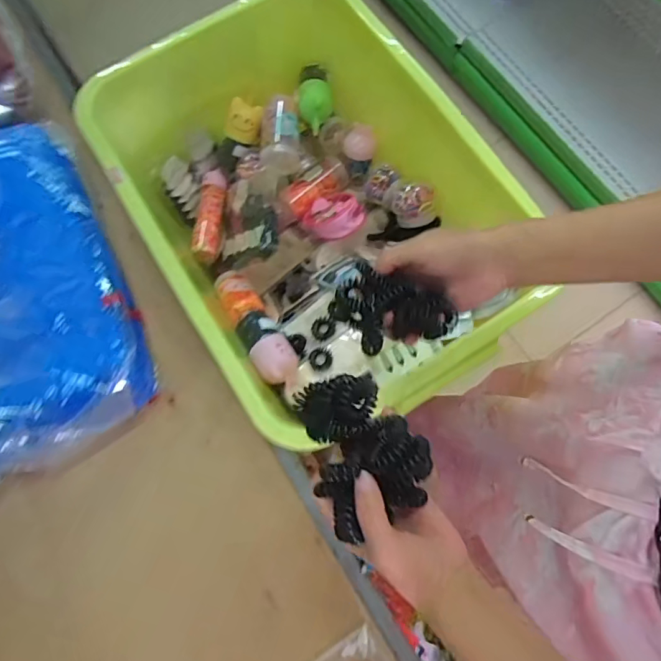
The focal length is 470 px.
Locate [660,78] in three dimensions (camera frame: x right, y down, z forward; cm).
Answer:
(90.2, -68.8, 128.8)

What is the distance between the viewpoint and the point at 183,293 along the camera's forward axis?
522 millimetres

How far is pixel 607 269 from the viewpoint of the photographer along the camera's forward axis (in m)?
0.35

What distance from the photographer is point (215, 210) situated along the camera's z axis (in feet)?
2.48

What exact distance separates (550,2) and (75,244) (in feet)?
5.07

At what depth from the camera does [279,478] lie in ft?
1.60

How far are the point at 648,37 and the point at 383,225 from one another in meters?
1.20

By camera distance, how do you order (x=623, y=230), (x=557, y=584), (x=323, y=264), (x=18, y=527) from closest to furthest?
(x=623, y=230) → (x=557, y=584) → (x=18, y=527) → (x=323, y=264)

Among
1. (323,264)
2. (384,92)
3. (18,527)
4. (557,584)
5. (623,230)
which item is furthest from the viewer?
(323,264)

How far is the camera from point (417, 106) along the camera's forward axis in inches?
24.07

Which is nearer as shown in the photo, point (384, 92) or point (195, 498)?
point (195, 498)

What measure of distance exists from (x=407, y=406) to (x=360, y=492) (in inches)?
8.09

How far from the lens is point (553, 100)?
131.6 centimetres

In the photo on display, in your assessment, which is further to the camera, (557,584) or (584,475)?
(557,584)

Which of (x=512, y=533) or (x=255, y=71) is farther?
(x=255, y=71)

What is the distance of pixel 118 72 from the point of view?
0.59 meters

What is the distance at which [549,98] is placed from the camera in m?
1.32

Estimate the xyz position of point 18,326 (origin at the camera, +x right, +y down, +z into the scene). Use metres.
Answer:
(-0.311, -0.004, 0.470)

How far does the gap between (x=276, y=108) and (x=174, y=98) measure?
145mm

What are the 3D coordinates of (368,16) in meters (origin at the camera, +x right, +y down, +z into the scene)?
(0.051, -0.419, 0.629)

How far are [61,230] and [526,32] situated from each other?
1.43 m

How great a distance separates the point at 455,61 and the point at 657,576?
147.8cm

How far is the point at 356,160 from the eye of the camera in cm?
74.9
